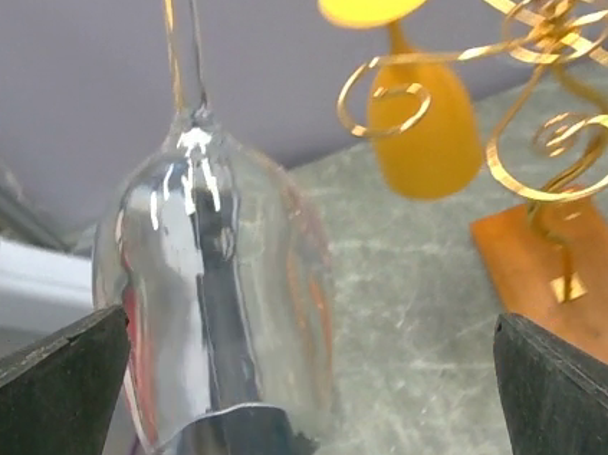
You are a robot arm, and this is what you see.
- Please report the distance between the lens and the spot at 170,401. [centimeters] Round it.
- approx. 16 centimeters
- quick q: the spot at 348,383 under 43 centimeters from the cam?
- no
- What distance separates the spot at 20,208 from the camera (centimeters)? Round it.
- approx. 80 centimeters
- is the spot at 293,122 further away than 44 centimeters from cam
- yes
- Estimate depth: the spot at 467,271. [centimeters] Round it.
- approx. 63 centimeters
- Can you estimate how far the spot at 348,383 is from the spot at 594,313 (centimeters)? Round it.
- approx. 24 centimeters
